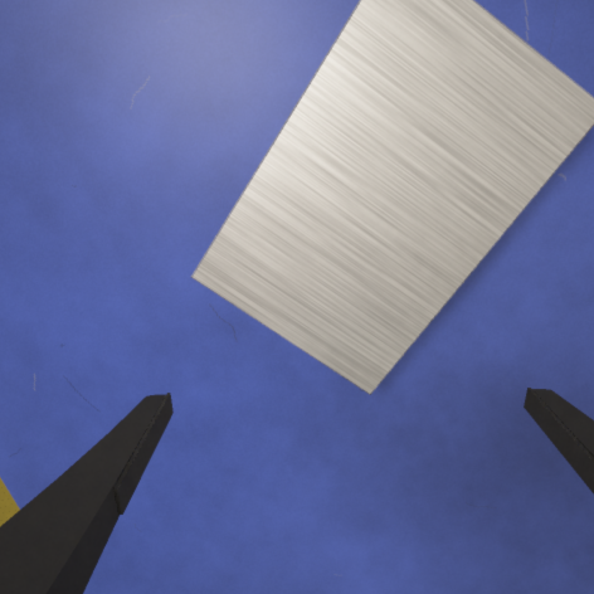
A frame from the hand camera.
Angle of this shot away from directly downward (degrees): 18
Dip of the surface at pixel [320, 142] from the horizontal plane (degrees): 0
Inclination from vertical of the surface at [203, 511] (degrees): 90
